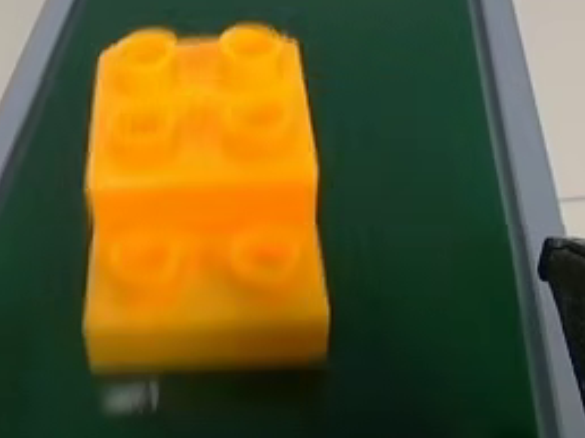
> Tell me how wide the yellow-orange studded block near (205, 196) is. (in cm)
approximately 2.9 centimetres
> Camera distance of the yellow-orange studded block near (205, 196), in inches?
approximately 4.4 inches
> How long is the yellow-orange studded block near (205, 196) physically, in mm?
approximately 46 millimetres
